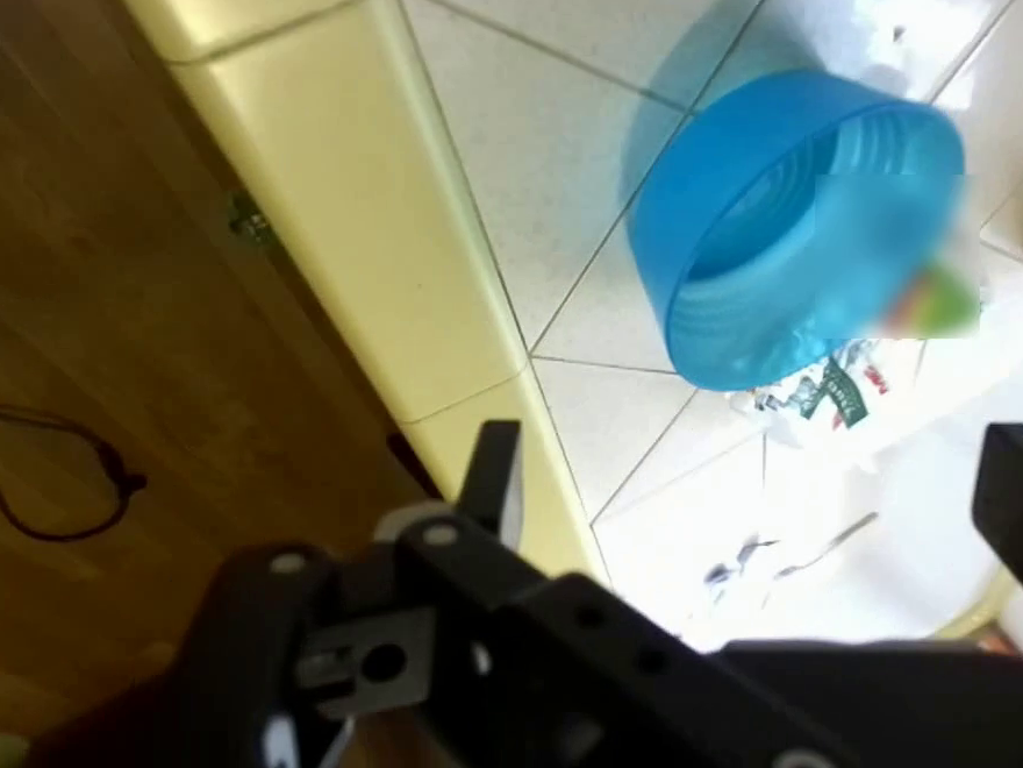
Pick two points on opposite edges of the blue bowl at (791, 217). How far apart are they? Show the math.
Real span ≈ 12.3 cm
Opposite edges: (646, 290), (957, 134)
Span in the image = √((957 - 646)² + (290 - 134)²) = 348 px
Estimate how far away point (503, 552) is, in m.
0.11
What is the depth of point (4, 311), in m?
1.19
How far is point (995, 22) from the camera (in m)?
0.32
